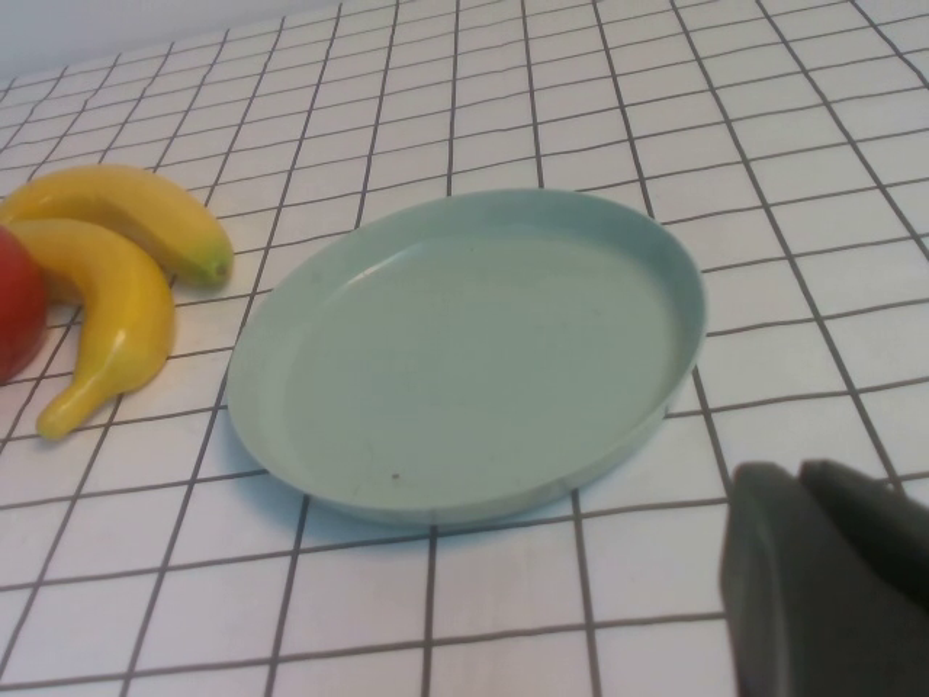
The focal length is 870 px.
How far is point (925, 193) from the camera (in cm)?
36.5
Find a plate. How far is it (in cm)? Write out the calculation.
Position in the image: (475, 352)
Endpoints: (230, 406), (704, 311)
Apparent span = √((704 - 230)² + (406 - 311)²) = 483 px
True span ≈ 17.9 cm
Depth = focal length × true span / apparent span = 870 × 17.9 / 483 = 32.2 cm
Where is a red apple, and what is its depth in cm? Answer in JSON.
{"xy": [26, 315], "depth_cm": 39.9}
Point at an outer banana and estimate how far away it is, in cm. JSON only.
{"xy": [84, 260], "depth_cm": 40.1}
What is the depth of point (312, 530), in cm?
29.5
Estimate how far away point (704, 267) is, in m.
0.358
